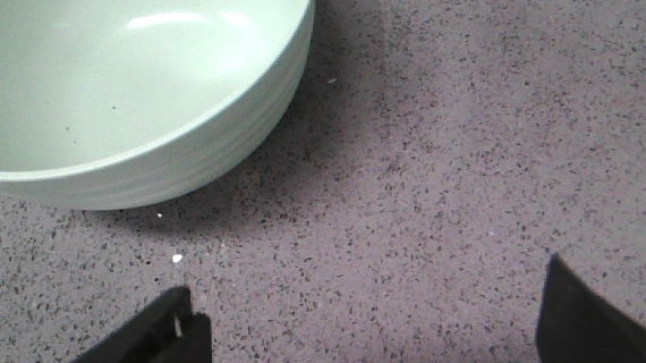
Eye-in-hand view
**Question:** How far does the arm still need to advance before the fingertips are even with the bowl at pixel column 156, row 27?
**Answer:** The forward offset of the bowl at pixel column 156, row 27 from the gripper's fingertips along the approach axis is 245mm.

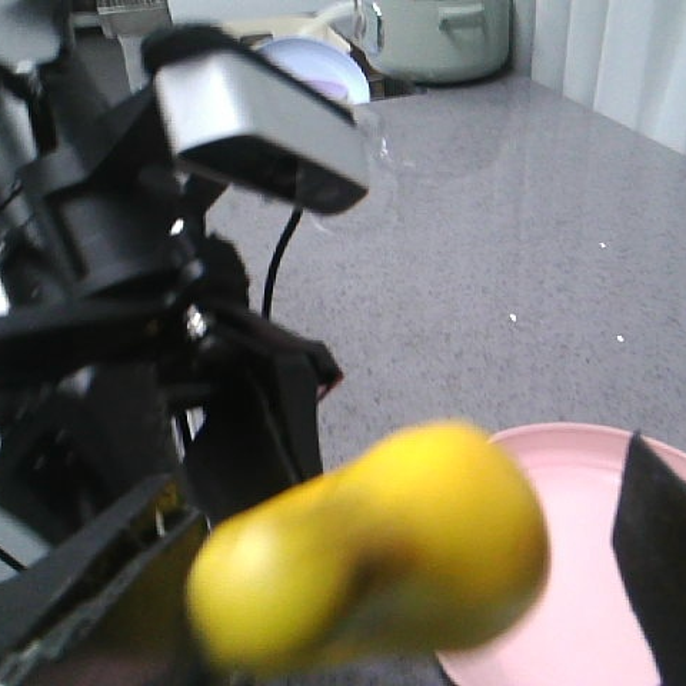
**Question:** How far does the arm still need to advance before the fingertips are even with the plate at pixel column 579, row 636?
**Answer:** The forward offset of the plate at pixel column 579, row 636 from the gripper's fingertips along the approach axis is 174mm.

